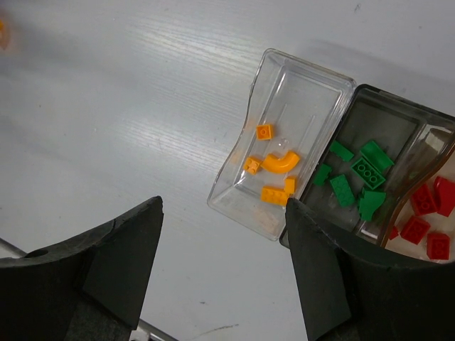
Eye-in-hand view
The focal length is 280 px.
(1) Would tapping the red lego at pixel [416, 229] from the left move it closer to the middle of the image? Format: JSON
Solution: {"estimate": "no"}
(2) To line up the gripper with the green lego at pixel [340, 185], which way, right or left, should the gripper be moved in the camera's view? Format: JSON
Solution: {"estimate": "right"}
(3) Asked which side of the red lego at pixel [416, 229] the green lego at pixel [340, 185] is on, which answer would be a lie, left or right? Format: JSON
Solution: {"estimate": "right"}
(4) With y pointing up, when moving the mouse from the orange-yellow arch lego at pixel [280, 166] to the red lego at pixel [416, 229], is the vertical offset positive or negative? Format: JSON
Solution: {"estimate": "negative"}
(5) Turn the image upside down: which of the orange lego at pixel [264, 131] or the green lego at pixel [340, 185] would now appear lower? Format: JSON
Solution: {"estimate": "the orange lego"}
